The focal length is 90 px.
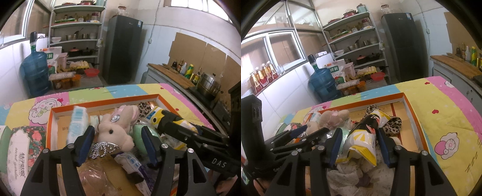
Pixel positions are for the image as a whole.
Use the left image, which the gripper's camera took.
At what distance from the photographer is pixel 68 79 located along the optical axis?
745mm

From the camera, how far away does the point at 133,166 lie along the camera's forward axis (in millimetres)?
101

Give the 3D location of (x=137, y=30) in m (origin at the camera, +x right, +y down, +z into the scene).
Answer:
(0.360, -1.424, 1.366)

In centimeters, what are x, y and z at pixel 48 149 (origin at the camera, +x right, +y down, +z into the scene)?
(-6.7, 4.4, 6.1)

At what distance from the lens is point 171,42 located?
44.48 inches

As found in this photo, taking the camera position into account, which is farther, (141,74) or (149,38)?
(141,74)

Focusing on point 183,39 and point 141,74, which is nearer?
point 183,39

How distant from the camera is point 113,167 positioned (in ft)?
0.415

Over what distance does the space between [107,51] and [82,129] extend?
192.9 cm

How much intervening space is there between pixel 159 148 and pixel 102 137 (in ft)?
0.211

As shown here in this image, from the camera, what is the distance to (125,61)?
5.899ft

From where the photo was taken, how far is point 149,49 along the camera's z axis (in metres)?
1.618

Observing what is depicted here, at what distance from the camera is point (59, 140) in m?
0.143

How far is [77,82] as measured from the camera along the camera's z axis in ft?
2.624

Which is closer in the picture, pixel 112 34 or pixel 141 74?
pixel 112 34

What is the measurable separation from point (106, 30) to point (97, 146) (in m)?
2.244

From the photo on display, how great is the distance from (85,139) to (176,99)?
1.259 ft
